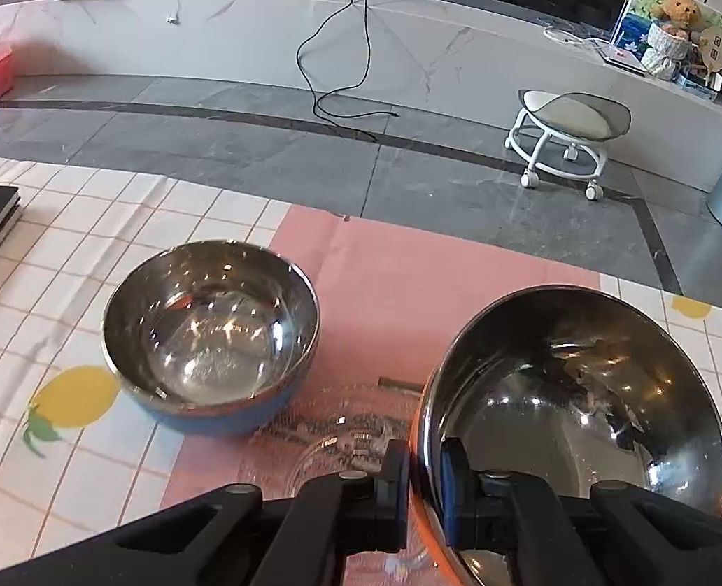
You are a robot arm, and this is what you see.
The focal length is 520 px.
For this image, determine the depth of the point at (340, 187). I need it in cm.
About 119.7 cm.
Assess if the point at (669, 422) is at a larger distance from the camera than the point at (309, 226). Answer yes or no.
No.
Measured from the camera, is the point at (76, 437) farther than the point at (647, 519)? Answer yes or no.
Yes.
